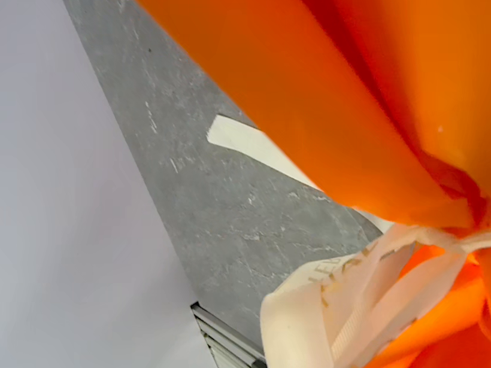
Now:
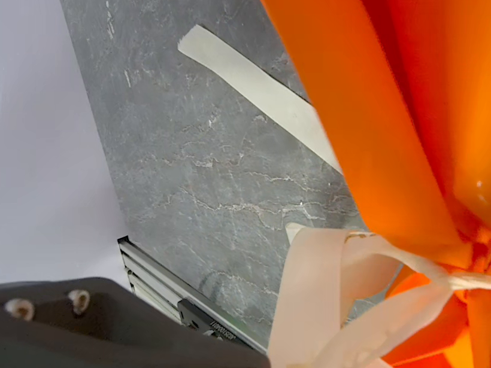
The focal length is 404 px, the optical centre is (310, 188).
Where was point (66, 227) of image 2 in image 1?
[143, 303]
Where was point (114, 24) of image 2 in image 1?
[155, 120]
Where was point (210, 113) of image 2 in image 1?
[248, 193]
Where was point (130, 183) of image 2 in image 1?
[192, 256]
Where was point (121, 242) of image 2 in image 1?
[194, 307]
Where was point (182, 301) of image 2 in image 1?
[256, 362]
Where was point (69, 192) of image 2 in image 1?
[141, 271]
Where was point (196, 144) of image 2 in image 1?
[242, 220]
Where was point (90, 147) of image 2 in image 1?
[154, 226]
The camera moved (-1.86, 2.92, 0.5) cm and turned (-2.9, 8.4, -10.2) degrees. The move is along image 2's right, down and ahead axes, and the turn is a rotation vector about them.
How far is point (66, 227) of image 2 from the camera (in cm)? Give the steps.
Same point in image 1: (143, 303)
Lens distortion: small, but non-square pixels can throw off triangulation
Depth by eye ≈ 60.7 cm
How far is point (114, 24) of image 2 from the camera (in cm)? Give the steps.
Same point in image 1: (155, 120)
Lens distortion: small, but non-square pixels can throw off triangulation
Depth by eye ≈ 41.3 cm
